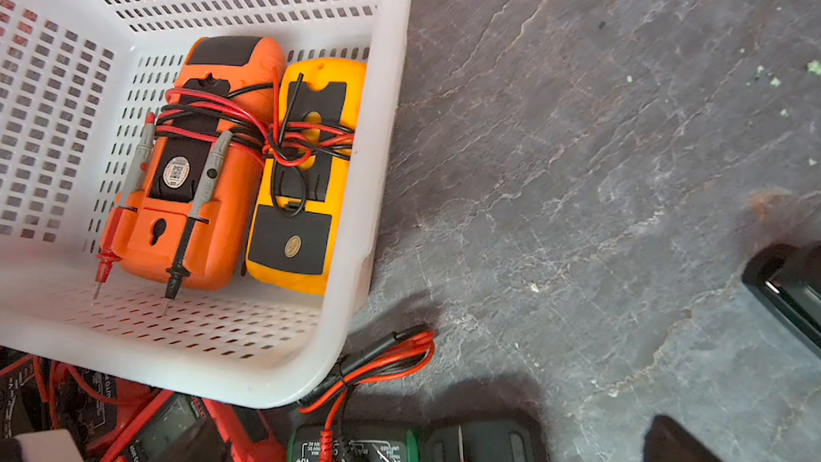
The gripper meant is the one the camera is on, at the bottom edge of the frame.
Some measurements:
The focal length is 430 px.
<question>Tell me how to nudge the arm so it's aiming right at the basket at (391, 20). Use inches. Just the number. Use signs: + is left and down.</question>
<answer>+0.7, -2.7</answer>
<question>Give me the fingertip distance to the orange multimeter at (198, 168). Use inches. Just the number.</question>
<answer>9.6</answer>
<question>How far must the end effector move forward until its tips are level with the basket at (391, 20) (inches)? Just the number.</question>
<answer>5.9</answer>
